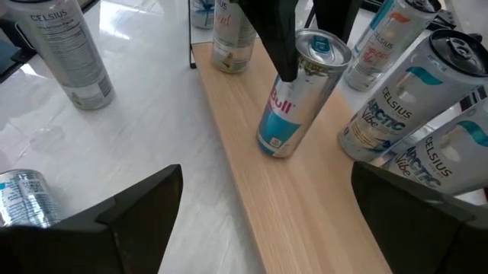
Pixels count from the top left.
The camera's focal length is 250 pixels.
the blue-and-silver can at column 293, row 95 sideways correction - 0.031 m to the right
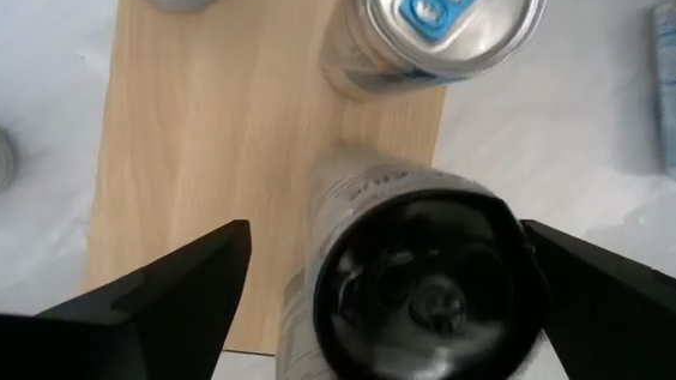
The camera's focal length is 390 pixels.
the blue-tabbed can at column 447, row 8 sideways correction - 0.017 m to the right
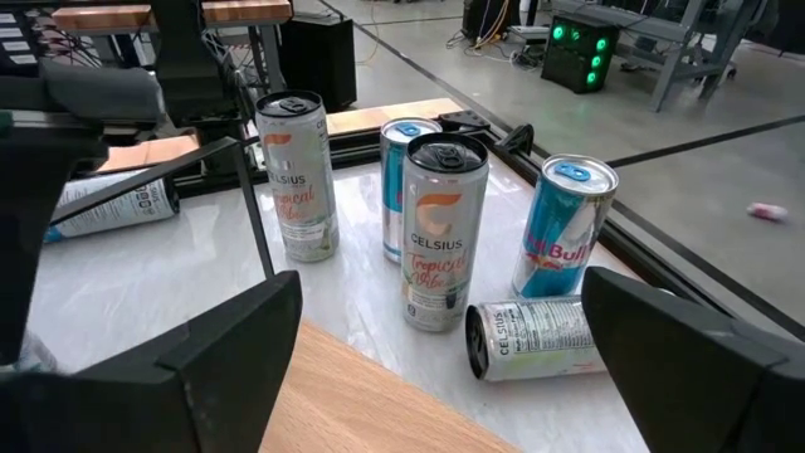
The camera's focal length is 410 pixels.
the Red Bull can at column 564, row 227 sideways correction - 0.106 m to the right
